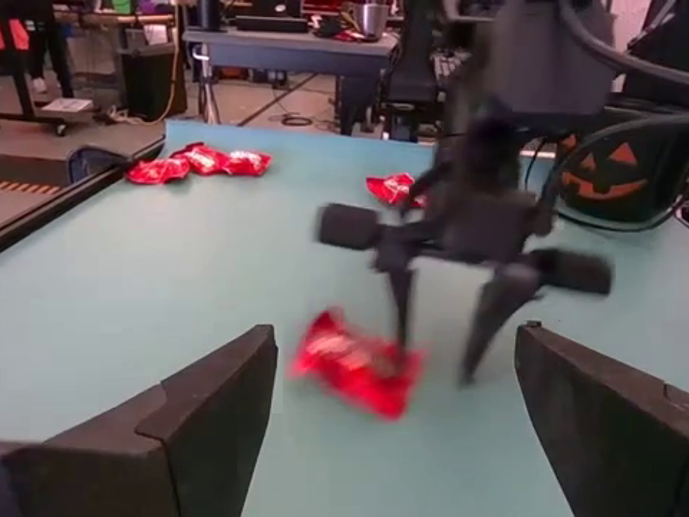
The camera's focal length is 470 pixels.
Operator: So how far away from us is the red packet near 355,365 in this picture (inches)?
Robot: about 11.9 in
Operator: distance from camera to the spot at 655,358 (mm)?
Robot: about 341 mm
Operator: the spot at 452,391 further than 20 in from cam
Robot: nope
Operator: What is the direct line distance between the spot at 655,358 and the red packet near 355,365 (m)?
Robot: about 0.230 m
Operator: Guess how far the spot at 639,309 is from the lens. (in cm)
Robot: about 40.1 cm
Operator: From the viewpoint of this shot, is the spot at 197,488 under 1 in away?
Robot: nope
